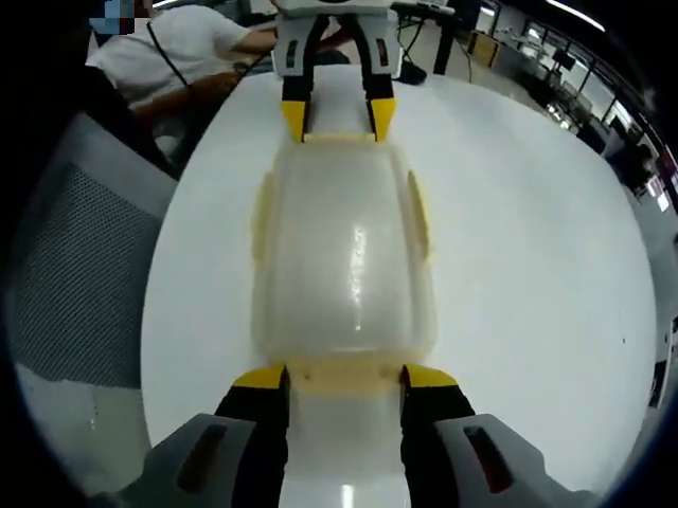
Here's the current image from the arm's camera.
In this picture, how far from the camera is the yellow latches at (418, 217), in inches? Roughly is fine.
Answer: I'd say 6 inches.
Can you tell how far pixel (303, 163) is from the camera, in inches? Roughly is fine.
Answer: Roughly 7 inches from the viewpoint.
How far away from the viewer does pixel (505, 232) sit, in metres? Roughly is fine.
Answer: It's roughly 0.16 metres from the lens.
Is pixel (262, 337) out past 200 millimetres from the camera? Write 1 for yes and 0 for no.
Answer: 0
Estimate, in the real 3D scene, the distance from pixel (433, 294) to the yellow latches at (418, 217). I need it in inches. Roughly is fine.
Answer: Roughly 2 inches in a straight line.
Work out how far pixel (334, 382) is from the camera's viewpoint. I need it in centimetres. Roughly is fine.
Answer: Around 11 centimetres.
